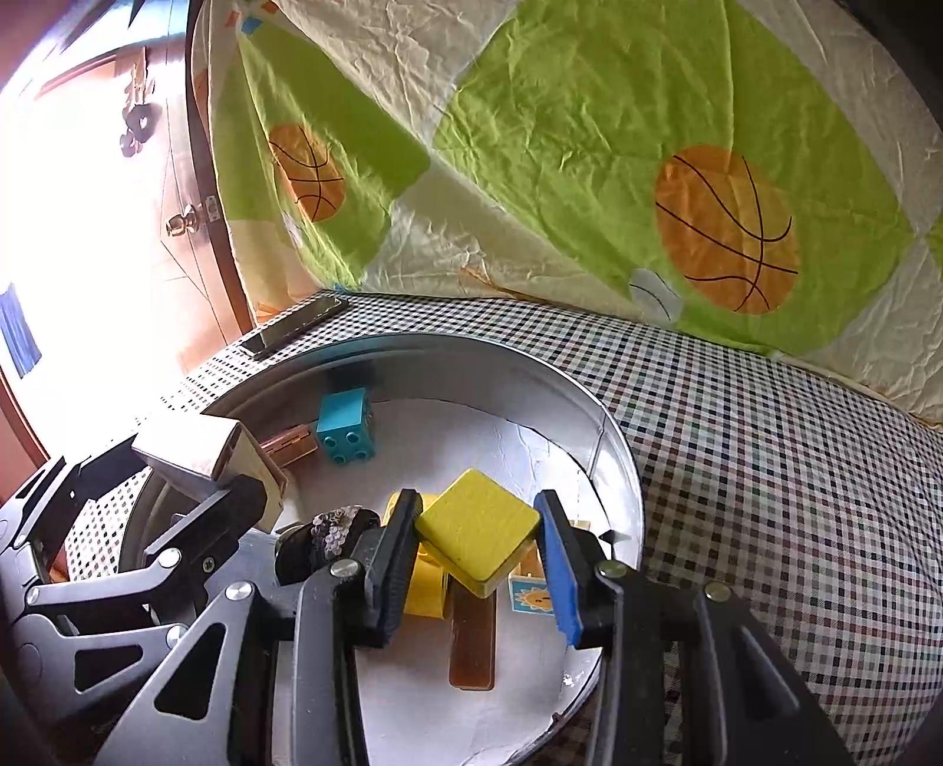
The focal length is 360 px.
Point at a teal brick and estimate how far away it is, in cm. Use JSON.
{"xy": [345, 426], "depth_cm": 21.7}
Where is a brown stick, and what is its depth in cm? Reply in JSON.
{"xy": [471, 642], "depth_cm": 12.2}
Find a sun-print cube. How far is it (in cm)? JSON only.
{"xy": [533, 596], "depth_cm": 13.2}
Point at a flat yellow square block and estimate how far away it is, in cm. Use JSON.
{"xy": [481, 530], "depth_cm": 10.3}
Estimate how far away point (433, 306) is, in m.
0.448
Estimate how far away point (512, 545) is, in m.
0.099
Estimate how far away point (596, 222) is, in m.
0.308
